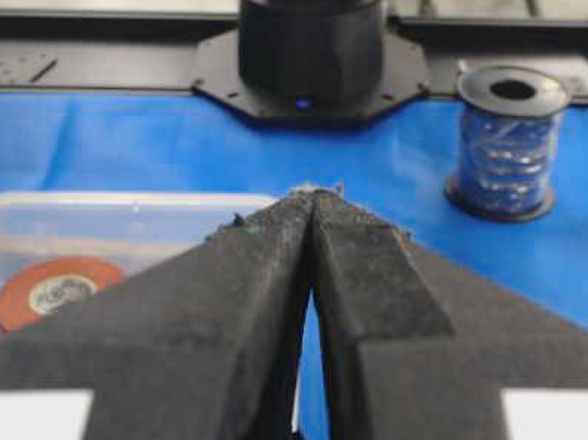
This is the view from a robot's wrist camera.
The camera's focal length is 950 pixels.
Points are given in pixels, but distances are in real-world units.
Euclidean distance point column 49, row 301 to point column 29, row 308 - 1cm
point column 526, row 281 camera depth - 58cm
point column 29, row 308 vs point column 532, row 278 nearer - Point column 29, row 308
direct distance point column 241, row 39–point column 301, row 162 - 13cm
